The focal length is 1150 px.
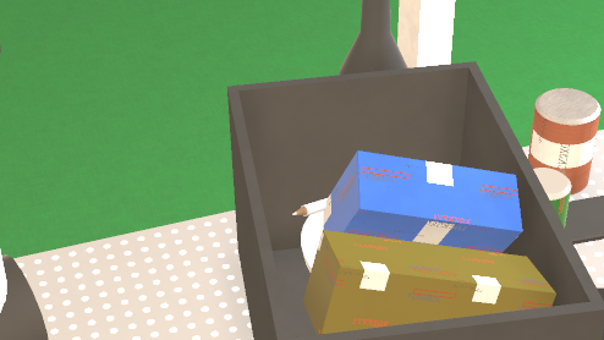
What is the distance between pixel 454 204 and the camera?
3.355ft

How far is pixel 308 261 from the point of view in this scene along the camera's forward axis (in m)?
1.072

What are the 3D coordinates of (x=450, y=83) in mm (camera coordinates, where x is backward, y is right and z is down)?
(-1202, 154, -89)

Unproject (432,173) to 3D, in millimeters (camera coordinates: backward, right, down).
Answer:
(-1034, 117, 3)

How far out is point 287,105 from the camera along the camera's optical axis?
1.186m

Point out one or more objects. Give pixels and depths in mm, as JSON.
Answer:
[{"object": "box", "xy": [413, 283], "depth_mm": 937}, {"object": "can", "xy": [565, 133], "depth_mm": 1316}]

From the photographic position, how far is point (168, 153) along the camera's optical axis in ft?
9.091

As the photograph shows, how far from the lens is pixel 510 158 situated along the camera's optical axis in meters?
1.080

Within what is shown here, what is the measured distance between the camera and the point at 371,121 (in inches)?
47.79

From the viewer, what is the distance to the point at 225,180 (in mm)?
2679

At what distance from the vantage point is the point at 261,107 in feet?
3.876
